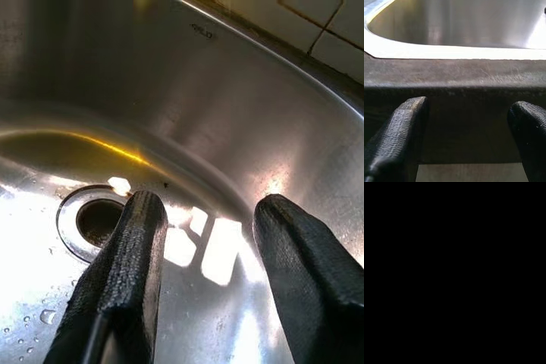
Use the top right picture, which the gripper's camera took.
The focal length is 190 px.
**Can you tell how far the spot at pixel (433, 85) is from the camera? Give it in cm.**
Around 11.0 cm

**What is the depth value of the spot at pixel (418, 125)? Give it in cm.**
Around 8.7 cm

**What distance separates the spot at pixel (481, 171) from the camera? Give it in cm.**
Around 18.4 cm

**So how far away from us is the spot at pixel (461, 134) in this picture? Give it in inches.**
Around 5.2 in

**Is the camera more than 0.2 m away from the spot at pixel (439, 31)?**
Yes

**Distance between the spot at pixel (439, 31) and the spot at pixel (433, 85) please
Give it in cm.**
Around 45.8 cm

